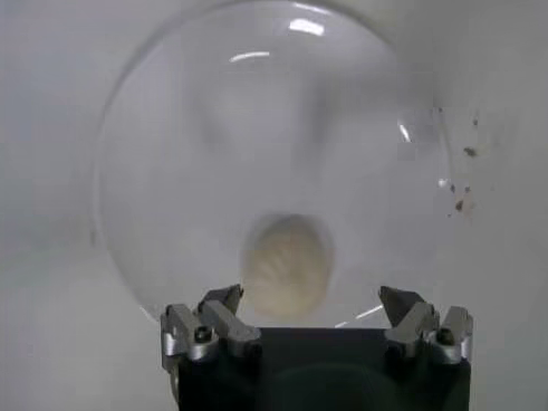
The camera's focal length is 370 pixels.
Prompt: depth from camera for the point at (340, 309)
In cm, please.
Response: 35.6

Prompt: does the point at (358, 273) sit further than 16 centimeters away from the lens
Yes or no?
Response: Yes.

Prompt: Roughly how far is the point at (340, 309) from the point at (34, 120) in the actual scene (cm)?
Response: 32.1

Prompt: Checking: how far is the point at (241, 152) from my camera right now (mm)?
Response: 340

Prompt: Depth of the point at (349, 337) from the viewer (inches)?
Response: 6.2

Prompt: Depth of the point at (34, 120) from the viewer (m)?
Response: 0.324

